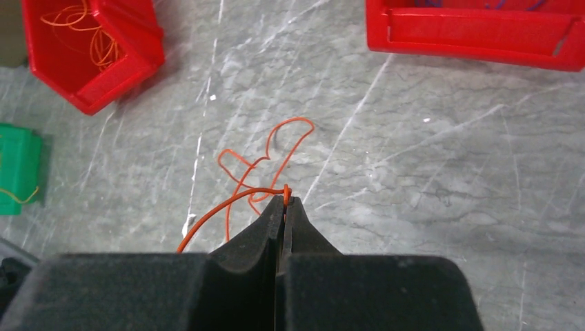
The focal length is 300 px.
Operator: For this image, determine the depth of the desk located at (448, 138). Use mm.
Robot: Approx. 207 mm.
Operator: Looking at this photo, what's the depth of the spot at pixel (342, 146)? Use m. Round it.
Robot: Approx. 0.24 m.
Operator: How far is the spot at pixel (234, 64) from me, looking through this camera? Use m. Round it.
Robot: Approx. 0.29 m.
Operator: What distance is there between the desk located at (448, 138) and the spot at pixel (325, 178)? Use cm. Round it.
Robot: Approx. 10 cm.
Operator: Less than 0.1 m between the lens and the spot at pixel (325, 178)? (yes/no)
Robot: No.
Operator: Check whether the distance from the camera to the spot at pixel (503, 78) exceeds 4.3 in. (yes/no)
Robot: Yes.
